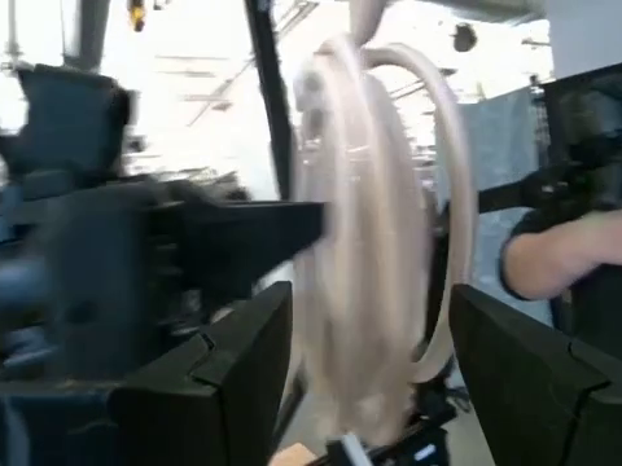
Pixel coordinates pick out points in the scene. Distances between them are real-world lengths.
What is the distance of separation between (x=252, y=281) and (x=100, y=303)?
8.3 centimetres

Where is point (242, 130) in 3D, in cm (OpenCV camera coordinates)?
(-64.7, -99.1, 410.0)

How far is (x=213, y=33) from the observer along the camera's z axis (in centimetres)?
360.4

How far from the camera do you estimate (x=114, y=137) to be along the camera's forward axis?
20.1cm

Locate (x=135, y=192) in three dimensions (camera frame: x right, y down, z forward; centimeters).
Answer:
(-5.3, -1.2, 13.2)

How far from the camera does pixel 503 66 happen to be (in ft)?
10.63

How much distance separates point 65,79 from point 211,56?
395.5 centimetres

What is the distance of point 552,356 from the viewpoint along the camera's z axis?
6.5 centimetres

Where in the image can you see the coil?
[367,233]

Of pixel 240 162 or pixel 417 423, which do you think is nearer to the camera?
pixel 417 423

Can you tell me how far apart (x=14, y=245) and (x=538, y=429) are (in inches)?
8.01

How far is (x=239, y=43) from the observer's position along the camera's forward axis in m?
3.76

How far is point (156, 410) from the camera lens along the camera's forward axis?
4.1 centimetres

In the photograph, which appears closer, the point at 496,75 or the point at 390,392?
the point at 390,392

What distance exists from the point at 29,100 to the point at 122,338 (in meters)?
0.12

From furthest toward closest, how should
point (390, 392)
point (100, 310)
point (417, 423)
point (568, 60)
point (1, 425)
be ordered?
point (568, 60) → point (417, 423) → point (390, 392) → point (100, 310) → point (1, 425)

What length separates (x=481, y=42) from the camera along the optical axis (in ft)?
10.84

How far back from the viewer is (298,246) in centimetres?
21.2
